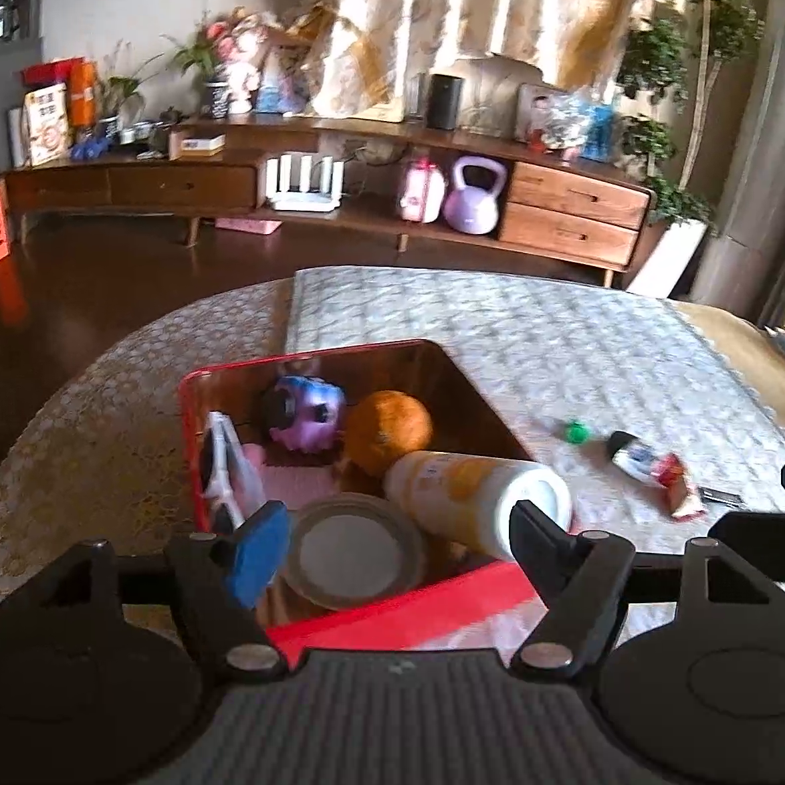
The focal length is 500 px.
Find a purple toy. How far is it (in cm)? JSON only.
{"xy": [303, 410], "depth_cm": 29.7}
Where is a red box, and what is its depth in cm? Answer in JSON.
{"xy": [418, 368], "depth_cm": 36.6}
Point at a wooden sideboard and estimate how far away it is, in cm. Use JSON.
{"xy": [581, 211], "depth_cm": 157.3}
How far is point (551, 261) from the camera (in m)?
1.918
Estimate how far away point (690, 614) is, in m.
0.062
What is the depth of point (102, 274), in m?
1.498
